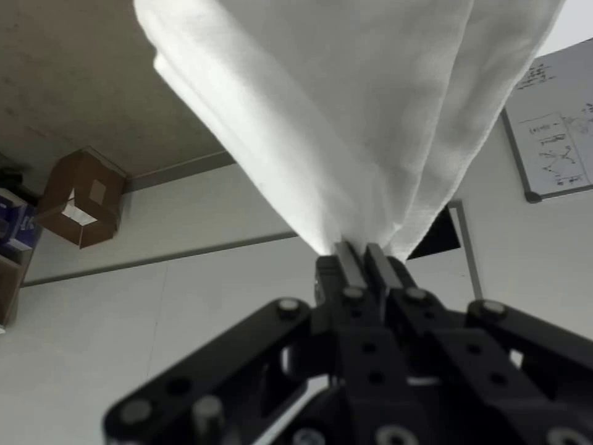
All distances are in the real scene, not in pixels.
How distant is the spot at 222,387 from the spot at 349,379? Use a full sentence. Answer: The distance of the spot at 349,379 from the spot at 222,387 is about 2.6 centimeters.
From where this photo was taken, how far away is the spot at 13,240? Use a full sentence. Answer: The spot at 13,240 is at a depth of 233.3 centimeters.
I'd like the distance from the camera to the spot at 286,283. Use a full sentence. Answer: The spot at 286,283 lies at roughly 169.6 centimeters from the camera.
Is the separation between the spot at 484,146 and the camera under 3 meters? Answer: Yes
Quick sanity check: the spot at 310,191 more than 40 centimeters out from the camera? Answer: No
